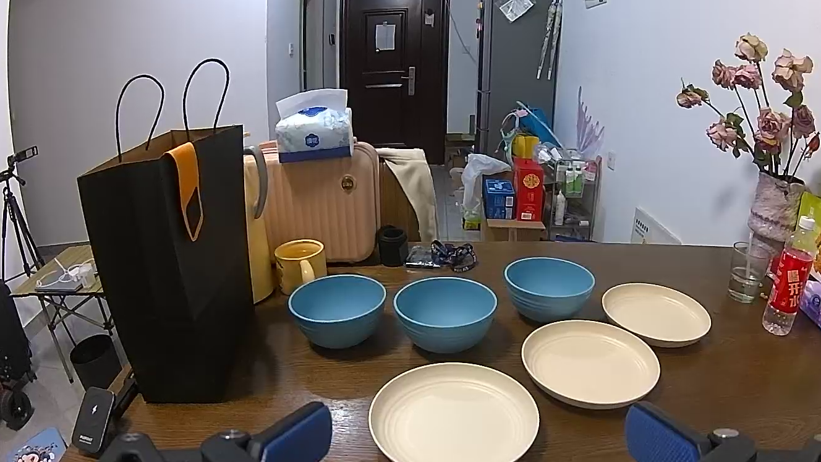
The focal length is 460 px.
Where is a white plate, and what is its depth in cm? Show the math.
Pixel: (442, 420)
Opposite edges: (368, 422), (538, 422)
Span in the image = 538 − 368 = 170 px
True span ≈ 19.6 cm
Depth = focal length × true span / span in the image = 460 × 19.6 / 170 = 53.0 cm
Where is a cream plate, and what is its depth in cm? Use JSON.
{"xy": [666, 316], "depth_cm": 78.0}
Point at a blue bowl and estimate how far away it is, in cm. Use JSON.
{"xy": [446, 313], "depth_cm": 73.9}
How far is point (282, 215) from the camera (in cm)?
86.6
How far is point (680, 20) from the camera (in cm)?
141.6
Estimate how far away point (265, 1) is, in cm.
235.5
